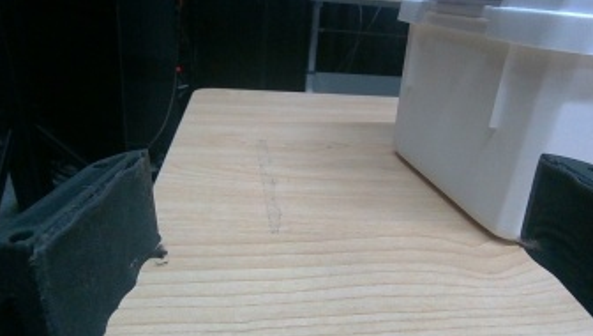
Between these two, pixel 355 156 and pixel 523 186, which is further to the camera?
pixel 355 156

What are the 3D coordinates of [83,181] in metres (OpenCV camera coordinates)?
(-0.041, 0.003, 0.074)

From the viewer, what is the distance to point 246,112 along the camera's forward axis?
0.450 metres

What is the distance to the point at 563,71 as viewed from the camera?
0.187 metres

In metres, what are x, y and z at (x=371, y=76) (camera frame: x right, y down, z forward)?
(0.366, -0.444, 1.846)

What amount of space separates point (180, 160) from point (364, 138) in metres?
0.185

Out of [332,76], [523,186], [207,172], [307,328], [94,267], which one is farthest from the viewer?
[332,76]

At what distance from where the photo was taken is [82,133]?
120.2 cm

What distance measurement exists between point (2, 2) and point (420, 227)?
4.035ft

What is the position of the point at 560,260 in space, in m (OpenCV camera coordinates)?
(0.055, 0.019, 0.079)

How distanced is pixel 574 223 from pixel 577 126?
0.159 metres

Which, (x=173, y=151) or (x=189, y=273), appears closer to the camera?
(x=189, y=273)

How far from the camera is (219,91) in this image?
20.72 inches

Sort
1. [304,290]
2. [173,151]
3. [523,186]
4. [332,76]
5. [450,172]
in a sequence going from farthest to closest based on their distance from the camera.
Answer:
1. [332,76]
2. [173,151]
3. [450,172]
4. [523,186]
5. [304,290]

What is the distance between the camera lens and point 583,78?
7.36 inches

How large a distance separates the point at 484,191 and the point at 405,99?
4.75 inches

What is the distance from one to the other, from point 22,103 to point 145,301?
120.4 centimetres

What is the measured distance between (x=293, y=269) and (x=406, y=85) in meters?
0.199

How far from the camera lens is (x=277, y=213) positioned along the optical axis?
0.253 meters

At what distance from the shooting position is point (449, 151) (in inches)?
10.77

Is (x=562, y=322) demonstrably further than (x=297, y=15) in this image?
No

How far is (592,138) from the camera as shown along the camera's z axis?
20.4cm

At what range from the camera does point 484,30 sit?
0.744 feet
